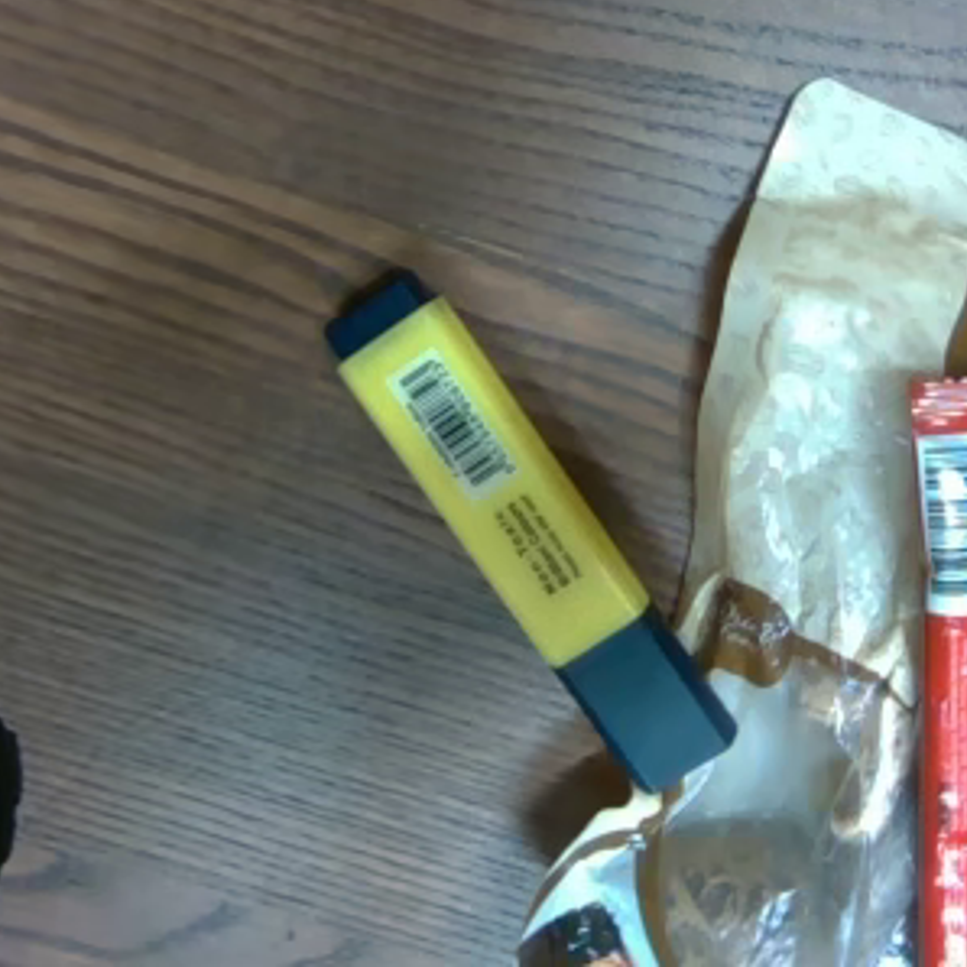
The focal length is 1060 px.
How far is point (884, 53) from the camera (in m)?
0.209
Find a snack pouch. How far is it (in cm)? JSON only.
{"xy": [932, 264], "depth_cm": 20.2}
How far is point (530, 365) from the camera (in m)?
0.220
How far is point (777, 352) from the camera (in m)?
0.200
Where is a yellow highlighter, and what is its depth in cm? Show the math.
Position in the image: (420, 378)
Edges: (365, 295), (689, 769)
Span in pixels = √((689 - 365)² + (769 - 295)²) = 574 px
Physical span ≈ 11.6 cm
Distance from the camera = focal length · physical span / span in pixels = 1060 · 11.6 / 574 = 21.4 cm
